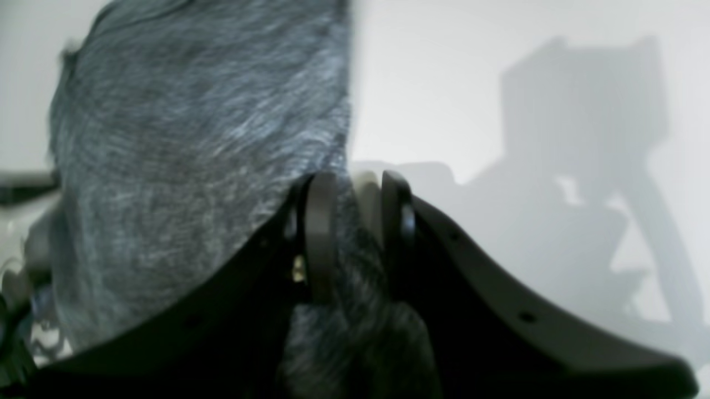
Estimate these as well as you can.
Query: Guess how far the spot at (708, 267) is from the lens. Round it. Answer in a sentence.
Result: The camera is 0.11 m from the spot at (708, 267).
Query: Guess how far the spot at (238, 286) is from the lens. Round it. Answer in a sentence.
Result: The camera is 0.07 m from the spot at (238, 286).
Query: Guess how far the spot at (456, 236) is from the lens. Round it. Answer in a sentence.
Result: The camera is 0.08 m from the spot at (456, 236).
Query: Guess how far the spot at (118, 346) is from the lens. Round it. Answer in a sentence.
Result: The camera is 0.05 m from the spot at (118, 346).
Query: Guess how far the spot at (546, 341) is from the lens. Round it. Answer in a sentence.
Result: The camera is 0.05 m from the spot at (546, 341).
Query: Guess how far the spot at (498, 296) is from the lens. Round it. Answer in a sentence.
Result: The camera is 0.06 m from the spot at (498, 296).
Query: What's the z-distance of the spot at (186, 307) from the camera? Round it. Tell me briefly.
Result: 0.06 m or so.
